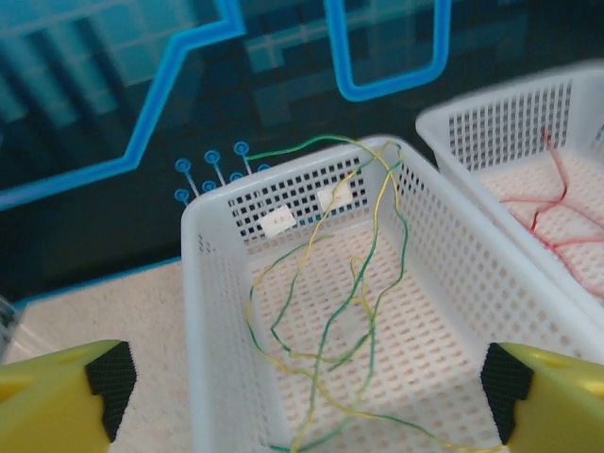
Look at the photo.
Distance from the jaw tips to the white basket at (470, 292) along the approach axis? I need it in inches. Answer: 8
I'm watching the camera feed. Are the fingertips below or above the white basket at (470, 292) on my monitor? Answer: below
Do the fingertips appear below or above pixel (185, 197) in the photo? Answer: below
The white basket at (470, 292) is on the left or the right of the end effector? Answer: right
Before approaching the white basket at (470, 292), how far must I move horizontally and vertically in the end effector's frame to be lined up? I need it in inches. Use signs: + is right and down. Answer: [6, 5]
